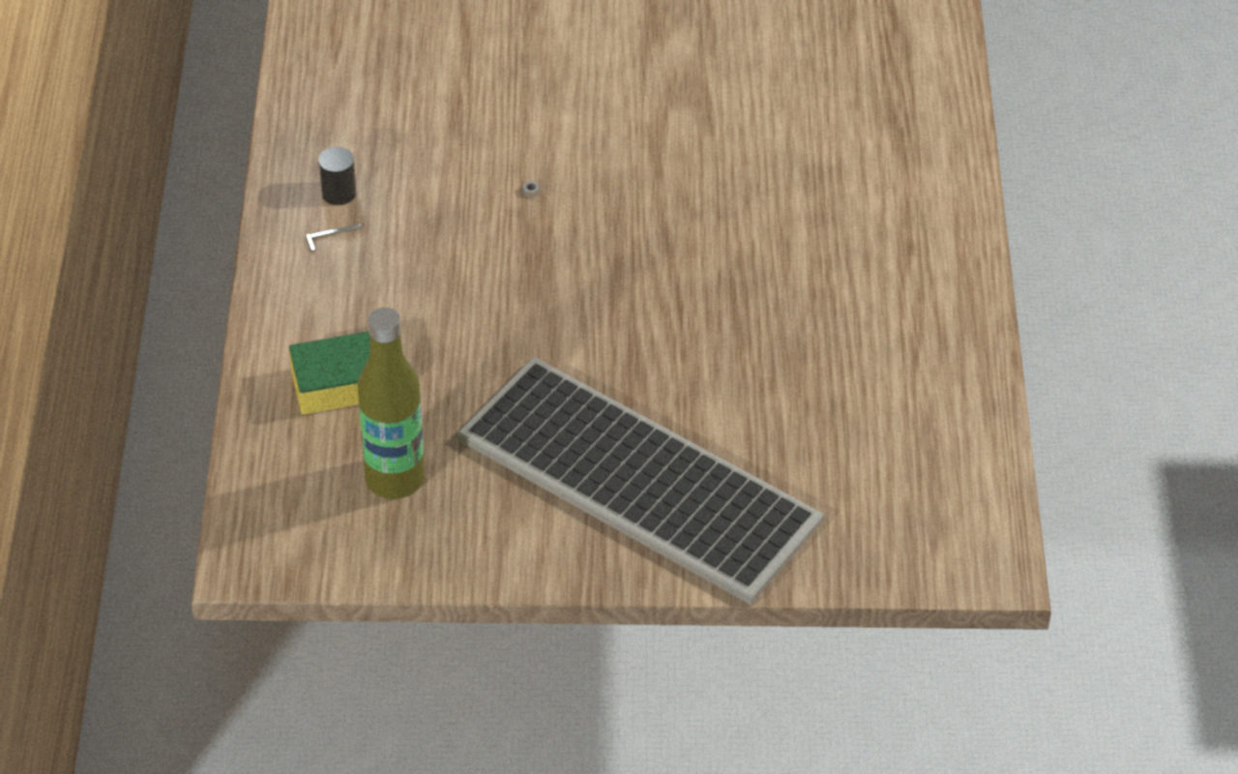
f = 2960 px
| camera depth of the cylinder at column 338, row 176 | 3.19 metres |
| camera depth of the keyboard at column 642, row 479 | 2.95 metres |
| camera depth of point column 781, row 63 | 3.39 metres |
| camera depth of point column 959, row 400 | 3.05 metres |
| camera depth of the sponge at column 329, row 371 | 3.01 metres |
